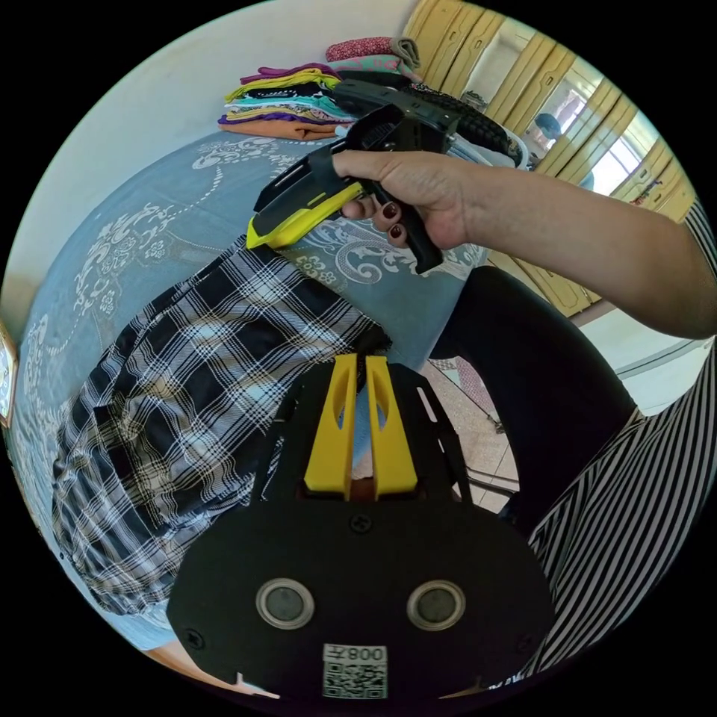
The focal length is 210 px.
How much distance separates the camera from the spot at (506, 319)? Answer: It's 0.296 meters away.
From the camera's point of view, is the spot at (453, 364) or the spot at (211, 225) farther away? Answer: I think the spot at (453, 364).
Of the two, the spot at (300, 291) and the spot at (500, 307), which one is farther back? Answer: The spot at (500, 307) is more distant.
